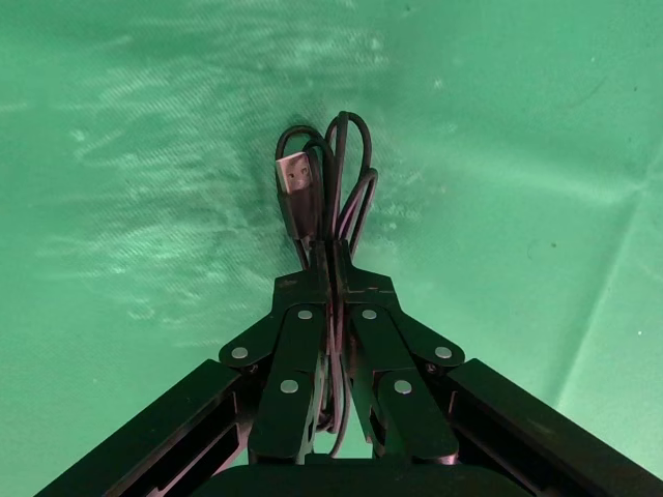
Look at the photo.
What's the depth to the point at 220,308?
18.5 cm
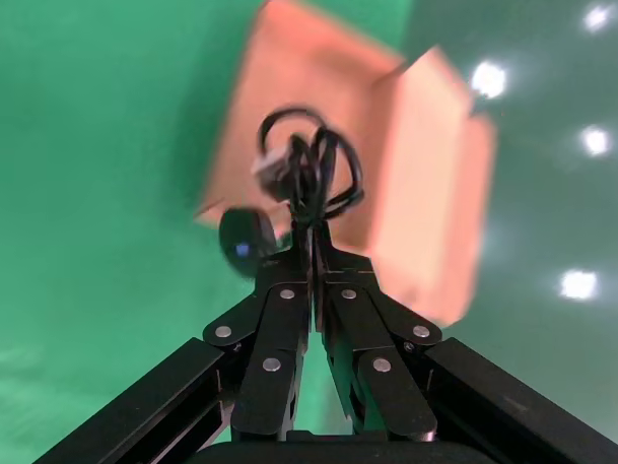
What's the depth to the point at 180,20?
42.3 cm
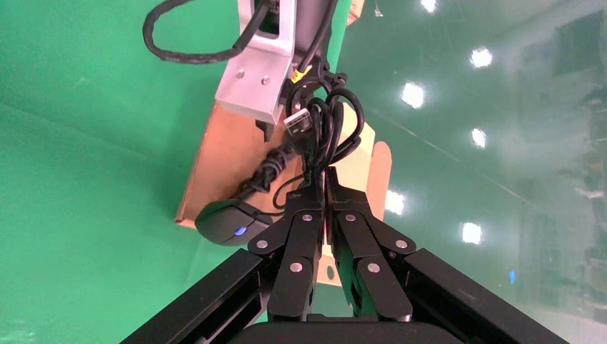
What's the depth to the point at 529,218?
100.7 cm
